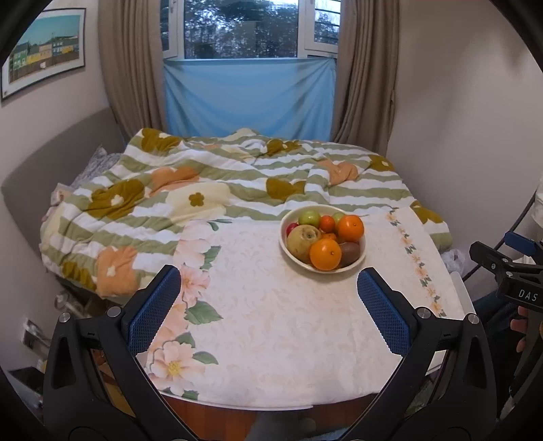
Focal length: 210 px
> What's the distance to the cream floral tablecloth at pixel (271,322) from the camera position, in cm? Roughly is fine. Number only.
32
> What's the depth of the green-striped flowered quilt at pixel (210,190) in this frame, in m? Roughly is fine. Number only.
0.86
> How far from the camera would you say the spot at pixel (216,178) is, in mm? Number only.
985
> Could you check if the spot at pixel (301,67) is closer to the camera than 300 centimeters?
Yes.
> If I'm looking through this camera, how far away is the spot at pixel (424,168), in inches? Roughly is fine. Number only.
38
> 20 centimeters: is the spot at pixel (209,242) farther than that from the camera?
Yes.
